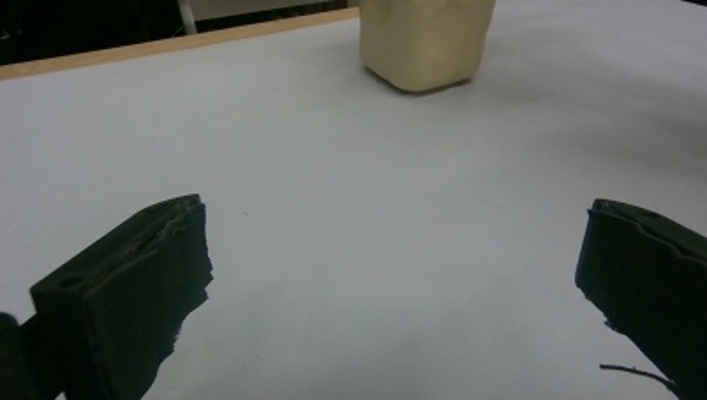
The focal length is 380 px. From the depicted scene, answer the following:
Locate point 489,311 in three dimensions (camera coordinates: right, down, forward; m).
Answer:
(0.058, 0.047, 0.163)

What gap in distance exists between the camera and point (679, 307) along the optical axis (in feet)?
0.217

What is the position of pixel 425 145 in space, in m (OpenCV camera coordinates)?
(0.048, -0.036, 0.252)

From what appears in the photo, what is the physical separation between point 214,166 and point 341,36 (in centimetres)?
23.0

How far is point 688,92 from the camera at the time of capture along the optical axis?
31.1 cm

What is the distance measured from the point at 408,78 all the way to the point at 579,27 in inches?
10.69

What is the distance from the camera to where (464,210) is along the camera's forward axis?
0.207 m

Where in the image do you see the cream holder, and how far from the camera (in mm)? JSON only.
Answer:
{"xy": [429, 34], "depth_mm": 264}

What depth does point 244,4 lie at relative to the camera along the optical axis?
61.44 inches

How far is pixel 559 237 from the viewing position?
0.193 meters

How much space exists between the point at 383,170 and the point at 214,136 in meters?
0.117

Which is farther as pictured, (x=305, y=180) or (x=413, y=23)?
(x=413, y=23)

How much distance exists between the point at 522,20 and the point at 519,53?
0.340 feet

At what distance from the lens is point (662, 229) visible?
70 millimetres

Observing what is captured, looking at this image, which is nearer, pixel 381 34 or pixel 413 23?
pixel 413 23

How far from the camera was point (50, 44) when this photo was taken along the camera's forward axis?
56.94 inches

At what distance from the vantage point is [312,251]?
18.6cm

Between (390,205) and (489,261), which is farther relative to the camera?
(390,205)
